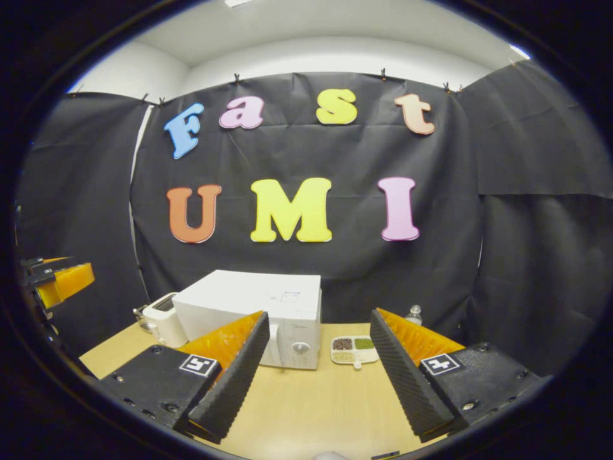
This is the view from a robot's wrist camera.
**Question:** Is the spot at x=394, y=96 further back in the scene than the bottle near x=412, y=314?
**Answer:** Yes

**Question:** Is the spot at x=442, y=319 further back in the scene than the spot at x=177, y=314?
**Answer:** Yes

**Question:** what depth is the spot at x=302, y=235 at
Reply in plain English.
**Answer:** 35.3 inches, roughly.

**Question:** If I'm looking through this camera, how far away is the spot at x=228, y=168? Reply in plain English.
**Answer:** 33.5 inches from the camera.

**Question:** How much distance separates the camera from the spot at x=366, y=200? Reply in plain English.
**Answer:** I'd estimate 33.5 inches.

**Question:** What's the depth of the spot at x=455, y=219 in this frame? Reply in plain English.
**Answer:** Roughly 30.3 inches.

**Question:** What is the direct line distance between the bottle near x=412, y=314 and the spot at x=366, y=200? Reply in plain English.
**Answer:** About 22.1 inches.

